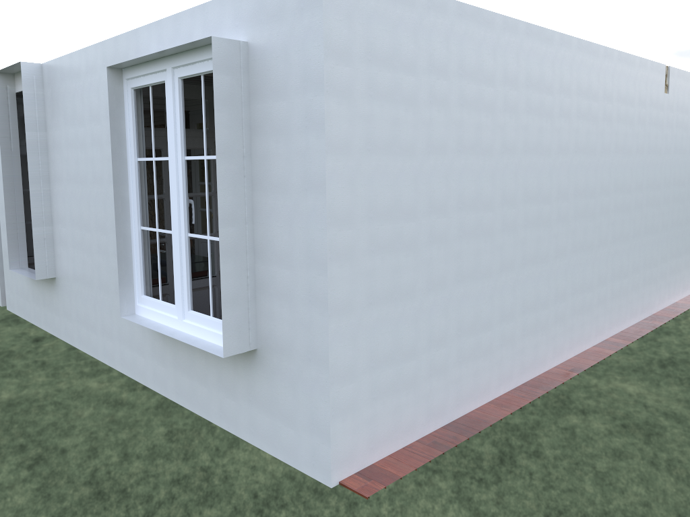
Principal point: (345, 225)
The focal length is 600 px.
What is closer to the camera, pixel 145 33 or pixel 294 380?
pixel 294 380

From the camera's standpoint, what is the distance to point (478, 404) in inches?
182

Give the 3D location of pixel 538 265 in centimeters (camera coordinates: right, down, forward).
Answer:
(167, 35, 516)

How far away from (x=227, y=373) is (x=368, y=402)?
1.12m

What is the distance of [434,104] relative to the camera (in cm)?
399

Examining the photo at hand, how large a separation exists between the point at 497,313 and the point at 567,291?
48.5 inches

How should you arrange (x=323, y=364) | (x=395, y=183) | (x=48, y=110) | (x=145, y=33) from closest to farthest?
(x=323, y=364), (x=395, y=183), (x=145, y=33), (x=48, y=110)

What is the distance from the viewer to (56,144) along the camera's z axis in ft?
20.5

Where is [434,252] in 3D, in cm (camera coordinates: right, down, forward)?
(61, 19, 410)

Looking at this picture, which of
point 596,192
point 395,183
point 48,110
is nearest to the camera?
point 395,183

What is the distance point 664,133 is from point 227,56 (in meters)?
5.75

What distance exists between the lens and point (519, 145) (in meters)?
4.81

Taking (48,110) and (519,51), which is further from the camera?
(48,110)

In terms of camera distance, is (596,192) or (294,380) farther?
(596,192)

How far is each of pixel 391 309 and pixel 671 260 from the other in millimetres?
5476

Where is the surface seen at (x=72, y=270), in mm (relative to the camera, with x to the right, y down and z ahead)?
(-2847, 479, 6231)

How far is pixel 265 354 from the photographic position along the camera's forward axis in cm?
390

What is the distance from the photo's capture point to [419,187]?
394cm

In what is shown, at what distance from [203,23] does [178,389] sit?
2.81 metres

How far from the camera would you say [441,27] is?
3.98 m

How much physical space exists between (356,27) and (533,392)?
10.7 feet

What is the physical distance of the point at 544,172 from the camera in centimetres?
512

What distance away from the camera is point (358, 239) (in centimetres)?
356
